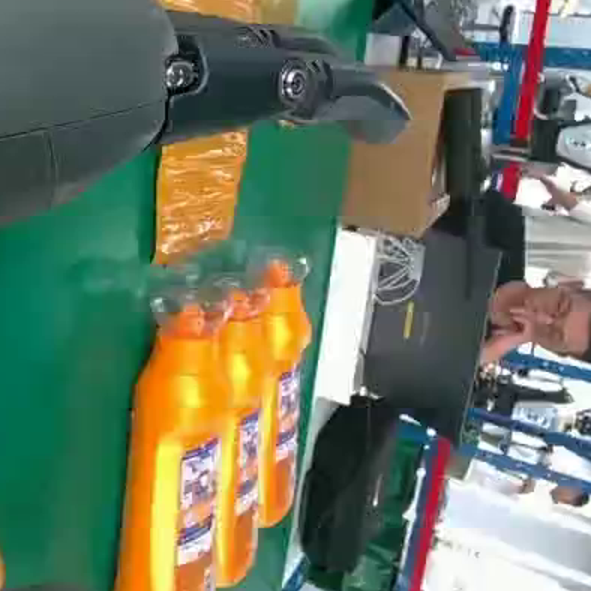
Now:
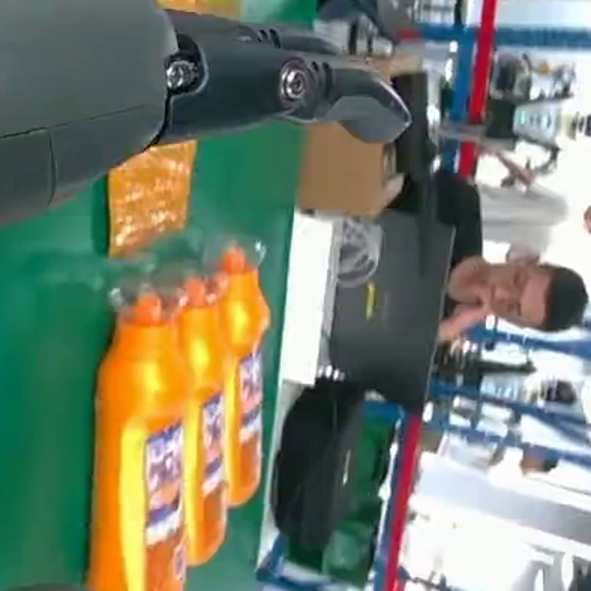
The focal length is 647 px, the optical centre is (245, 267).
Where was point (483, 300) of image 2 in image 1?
[524, 325]
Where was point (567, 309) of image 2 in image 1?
out of view
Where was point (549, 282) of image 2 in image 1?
out of view
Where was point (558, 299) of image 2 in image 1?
out of view
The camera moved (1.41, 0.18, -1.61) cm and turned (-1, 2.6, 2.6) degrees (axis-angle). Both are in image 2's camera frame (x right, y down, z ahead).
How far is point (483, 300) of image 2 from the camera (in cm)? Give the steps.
Same point in image 1: (524, 325)
Lens distortion: small
Corrected for the turn = (524, 325) rotated by (1, -2.6, -2.6) degrees = (492, 301)
Disparity in x = 492 − 483 = 9 px, too small to triangulate
Estimated depth ≈ 136.9 cm
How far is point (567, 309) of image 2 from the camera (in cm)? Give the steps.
Same point in image 1: out of view, so can't triangulate
Estimated depth ≈ 126.0 cm
